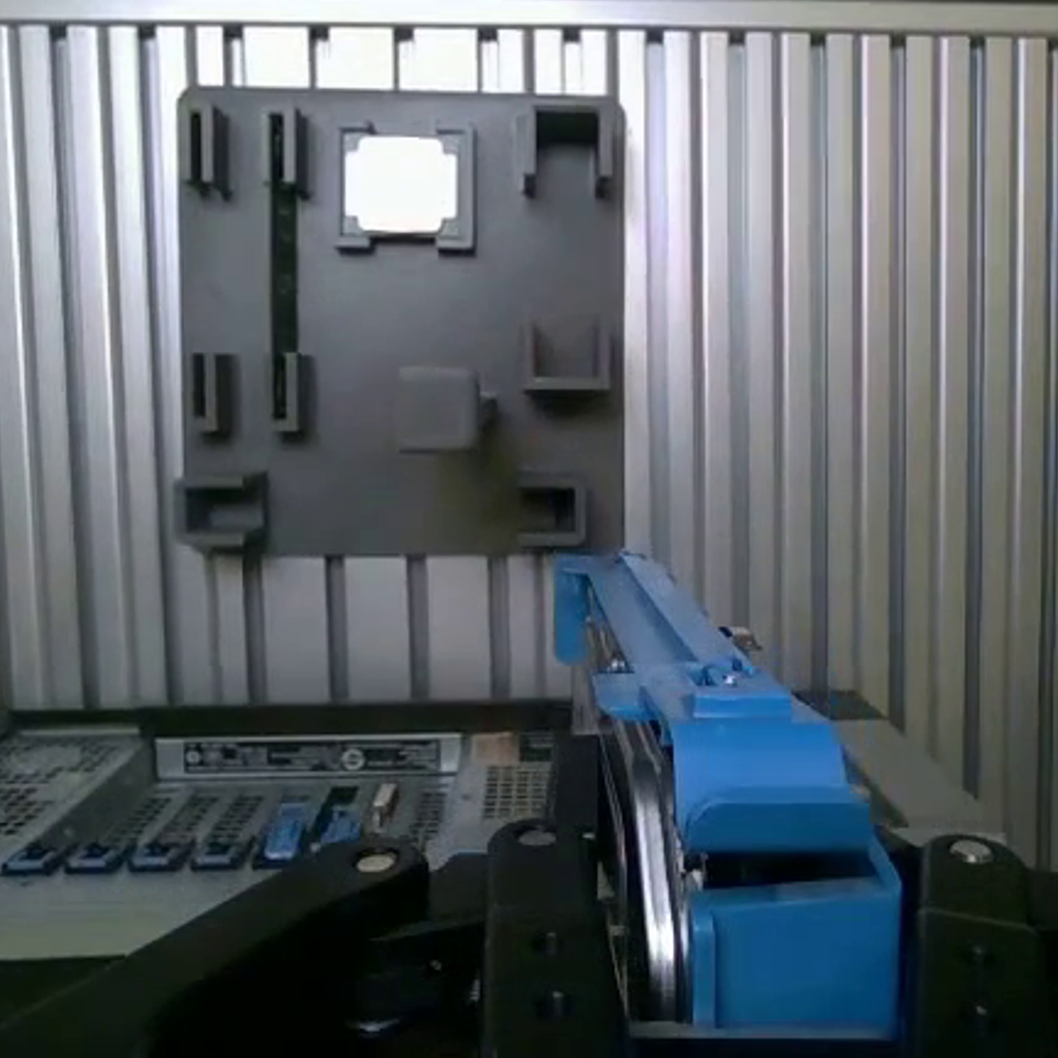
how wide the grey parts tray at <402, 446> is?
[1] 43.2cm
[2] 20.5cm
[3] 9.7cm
2
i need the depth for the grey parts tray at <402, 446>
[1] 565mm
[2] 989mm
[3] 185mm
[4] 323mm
4
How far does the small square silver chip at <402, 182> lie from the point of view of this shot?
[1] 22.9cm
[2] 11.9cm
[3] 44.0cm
3
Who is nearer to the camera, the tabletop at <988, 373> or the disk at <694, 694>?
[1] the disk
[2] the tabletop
1
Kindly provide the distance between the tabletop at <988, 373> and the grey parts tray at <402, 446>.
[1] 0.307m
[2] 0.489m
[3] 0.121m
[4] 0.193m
1
